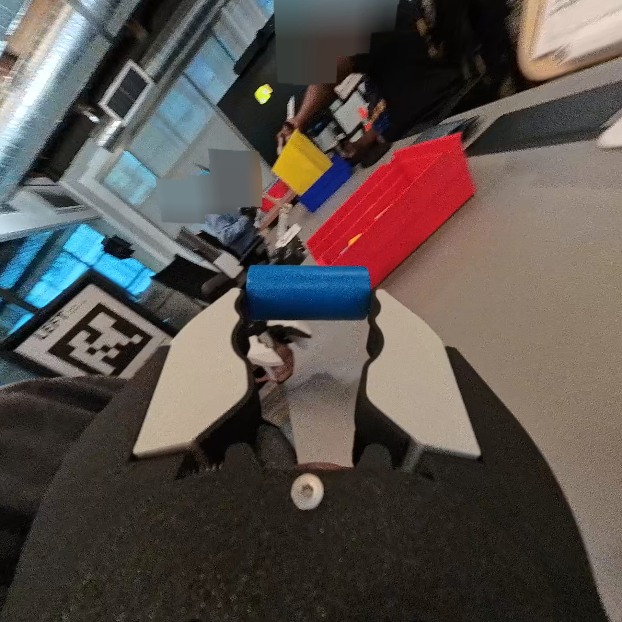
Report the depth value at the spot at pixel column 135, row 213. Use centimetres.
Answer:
The camera sees the spot at pixel column 135, row 213 at a depth of 453.6 cm.
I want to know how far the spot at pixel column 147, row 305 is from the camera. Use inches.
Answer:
The spot at pixel column 147, row 305 appears at a camera distance of 182.3 in.
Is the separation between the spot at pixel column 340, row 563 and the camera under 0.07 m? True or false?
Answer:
True
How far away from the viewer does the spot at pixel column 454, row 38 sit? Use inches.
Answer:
Measured from the camera, the spot at pixel column 454, row 38 is 42.1 in away.
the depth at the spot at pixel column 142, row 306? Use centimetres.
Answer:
In this image, the depth of the spot at pixel column 142, row 306 is roughly 70.9 cm.
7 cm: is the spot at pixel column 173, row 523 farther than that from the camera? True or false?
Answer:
False
